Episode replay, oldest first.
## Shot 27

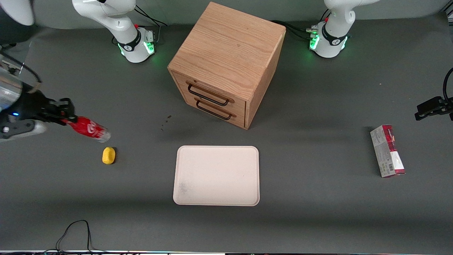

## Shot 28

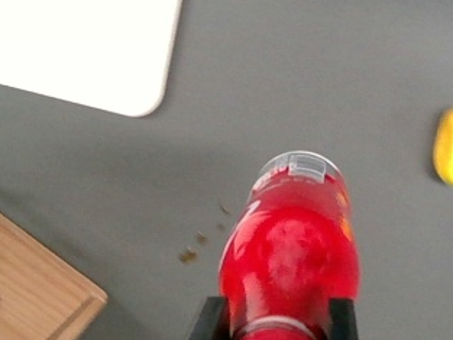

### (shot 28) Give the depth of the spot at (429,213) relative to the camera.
23.9 in.

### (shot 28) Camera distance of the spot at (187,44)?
24.0 in.

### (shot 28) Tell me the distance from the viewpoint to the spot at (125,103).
25.1 in.

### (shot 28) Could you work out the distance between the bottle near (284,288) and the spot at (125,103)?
20.0 in.

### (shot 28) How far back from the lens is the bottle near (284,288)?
6.3 in.

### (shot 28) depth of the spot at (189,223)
26.0 in.

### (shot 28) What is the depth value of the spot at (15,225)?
27.5 in.

